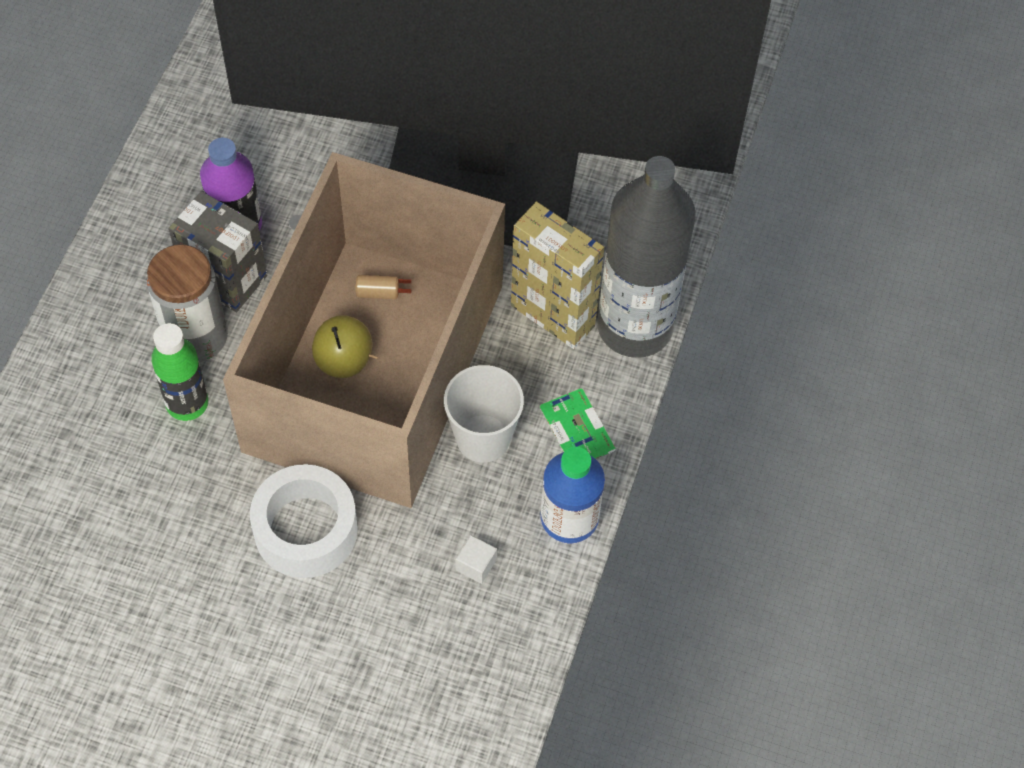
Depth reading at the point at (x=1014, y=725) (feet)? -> 9.1 ft.
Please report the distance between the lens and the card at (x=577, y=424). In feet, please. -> 6.8 ft.
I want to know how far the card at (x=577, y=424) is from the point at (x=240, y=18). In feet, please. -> 1.9 ft.
